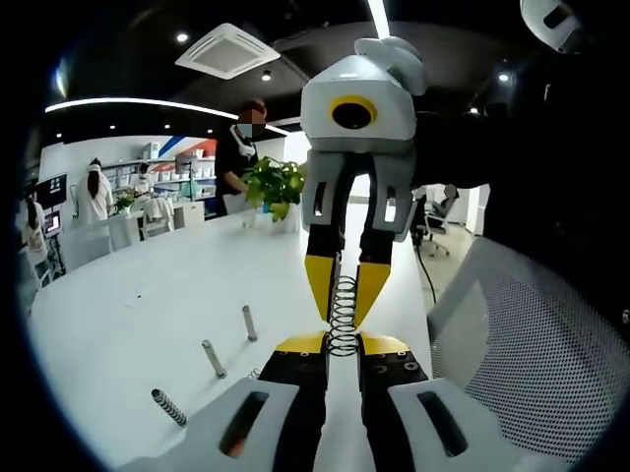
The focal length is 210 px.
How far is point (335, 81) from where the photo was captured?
8.6 cm

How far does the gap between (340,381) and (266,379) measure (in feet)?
0.602

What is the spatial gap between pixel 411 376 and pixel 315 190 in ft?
0.418

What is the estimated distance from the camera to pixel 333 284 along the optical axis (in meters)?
0.132

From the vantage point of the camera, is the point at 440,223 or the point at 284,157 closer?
the point at 440,223

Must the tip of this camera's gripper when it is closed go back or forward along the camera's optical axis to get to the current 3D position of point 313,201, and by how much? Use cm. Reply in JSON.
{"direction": "forward", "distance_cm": 2.8}

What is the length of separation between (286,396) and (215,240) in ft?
2.692

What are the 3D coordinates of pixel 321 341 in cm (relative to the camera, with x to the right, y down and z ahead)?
(-0.6, 4.9, 9.4)

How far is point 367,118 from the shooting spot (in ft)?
0.341

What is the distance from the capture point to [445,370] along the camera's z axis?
200mm

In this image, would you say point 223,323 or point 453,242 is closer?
point 223,323

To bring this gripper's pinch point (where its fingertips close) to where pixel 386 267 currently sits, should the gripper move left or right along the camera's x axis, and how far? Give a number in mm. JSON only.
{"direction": "right", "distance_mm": 30}

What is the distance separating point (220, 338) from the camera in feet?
0.828

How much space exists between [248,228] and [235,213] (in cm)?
47.9

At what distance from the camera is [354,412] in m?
0.161

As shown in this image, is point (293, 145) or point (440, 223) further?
point (293, 145)

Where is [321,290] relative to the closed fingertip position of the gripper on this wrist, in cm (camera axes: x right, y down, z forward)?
(-1.1, -2.7, 1.7)

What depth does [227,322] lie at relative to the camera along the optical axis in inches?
11.53

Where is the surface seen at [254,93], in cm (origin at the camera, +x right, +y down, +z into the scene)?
(-144.0, -274.2, 288.9)

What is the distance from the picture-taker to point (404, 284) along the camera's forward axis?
1.452 ft

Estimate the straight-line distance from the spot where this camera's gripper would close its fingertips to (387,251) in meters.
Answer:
0.063

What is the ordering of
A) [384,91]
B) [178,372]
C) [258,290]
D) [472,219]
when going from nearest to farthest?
[384,91] → [178,372] → [258,290] → [472,219]

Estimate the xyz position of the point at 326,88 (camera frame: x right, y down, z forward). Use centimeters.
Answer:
(-0.4, -8.5, 9.0)

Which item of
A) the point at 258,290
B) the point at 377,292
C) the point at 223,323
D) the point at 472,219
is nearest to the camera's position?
the point at 377,292

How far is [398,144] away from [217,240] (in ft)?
2.602

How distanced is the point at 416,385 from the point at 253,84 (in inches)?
156.75

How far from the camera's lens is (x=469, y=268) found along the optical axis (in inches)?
10.16
